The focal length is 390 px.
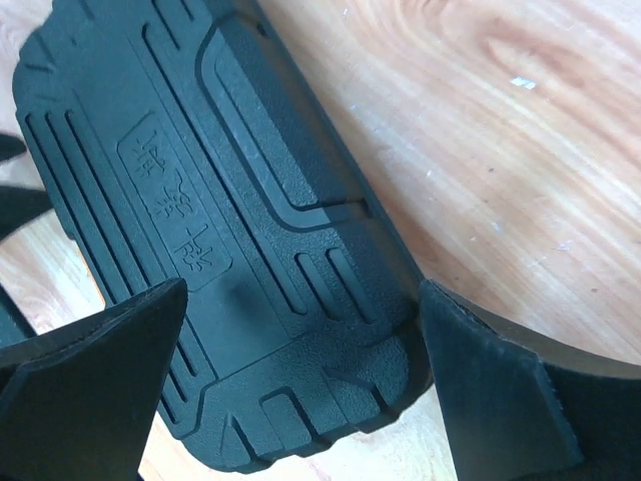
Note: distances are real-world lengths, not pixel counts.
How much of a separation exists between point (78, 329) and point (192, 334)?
8.0 centimetres

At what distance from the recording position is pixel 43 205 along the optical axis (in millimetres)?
244

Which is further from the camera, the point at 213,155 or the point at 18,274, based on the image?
the point at 18,274

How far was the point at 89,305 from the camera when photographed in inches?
11.44

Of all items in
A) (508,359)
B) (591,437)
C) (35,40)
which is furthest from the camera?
(35,40)

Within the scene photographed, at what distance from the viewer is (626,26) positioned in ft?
0.53

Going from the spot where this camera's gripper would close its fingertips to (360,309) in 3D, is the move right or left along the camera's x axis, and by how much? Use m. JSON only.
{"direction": "right", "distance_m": 0.022}

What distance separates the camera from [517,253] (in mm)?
183

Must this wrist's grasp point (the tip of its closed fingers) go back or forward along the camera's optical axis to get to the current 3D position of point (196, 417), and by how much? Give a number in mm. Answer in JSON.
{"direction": "forward", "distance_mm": 26}

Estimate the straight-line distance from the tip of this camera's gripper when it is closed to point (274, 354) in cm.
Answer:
3.1

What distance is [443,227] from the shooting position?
19.4 cm

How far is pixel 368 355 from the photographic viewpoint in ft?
0.48

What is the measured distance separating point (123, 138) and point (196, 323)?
0.298 ft

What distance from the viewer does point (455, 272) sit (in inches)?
7.64

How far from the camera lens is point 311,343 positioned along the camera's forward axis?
153 mm

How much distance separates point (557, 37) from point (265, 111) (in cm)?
13.3

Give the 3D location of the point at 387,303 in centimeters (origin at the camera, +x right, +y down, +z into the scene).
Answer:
(2.5, 2.4, 14.3)

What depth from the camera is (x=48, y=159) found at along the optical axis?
0.20 metres

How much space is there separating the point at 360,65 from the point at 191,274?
0.14 metres

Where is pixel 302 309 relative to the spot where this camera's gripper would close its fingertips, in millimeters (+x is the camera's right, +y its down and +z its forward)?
(1, 8, 4)

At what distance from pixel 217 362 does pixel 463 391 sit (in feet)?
0.34

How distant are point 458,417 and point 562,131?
0.444 ft

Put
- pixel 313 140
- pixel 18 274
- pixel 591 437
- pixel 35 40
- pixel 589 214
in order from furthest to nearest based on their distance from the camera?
pixel 18 274, pixel 35 40, pixel 589 214, pixel 313 140, pixel 591 437

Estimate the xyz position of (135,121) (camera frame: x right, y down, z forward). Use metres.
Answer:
(-0.082, -0.053, 0.175)

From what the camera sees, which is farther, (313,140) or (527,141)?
(527,141)

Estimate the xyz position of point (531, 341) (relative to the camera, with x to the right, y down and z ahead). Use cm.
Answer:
(4.8, 2.3, 8.8)

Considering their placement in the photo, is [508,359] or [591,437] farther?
[508,359]
